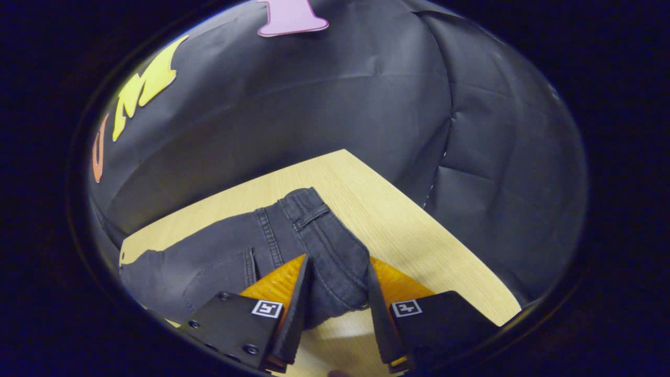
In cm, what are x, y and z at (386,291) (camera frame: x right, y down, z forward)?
(3.0, 6.8, 8.2)

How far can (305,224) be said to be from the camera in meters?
0.176

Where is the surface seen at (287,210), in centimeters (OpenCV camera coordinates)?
(-6.1, 2.5, 20.1)

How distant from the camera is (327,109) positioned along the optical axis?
0.308 meters

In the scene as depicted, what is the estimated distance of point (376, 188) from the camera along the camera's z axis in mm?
215

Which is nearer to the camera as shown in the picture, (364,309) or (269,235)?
(364,309)

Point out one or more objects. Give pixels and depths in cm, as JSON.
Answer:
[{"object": "waist", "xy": [314, 220], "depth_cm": 17.9}]

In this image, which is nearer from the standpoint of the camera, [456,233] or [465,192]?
[465,192]

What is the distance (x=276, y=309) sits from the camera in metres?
0.060

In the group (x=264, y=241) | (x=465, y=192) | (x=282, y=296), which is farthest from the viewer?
(x=465, y=192)

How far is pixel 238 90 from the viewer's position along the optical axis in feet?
0.745

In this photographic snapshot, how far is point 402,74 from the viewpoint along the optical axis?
0.918 feet

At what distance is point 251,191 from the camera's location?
284 millimetres

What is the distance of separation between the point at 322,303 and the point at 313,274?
0.103 ft

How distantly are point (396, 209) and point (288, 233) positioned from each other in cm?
12.1

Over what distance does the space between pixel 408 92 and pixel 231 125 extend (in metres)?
0.408

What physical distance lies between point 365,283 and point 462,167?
53.7 cm

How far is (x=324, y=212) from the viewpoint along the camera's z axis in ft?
0.616
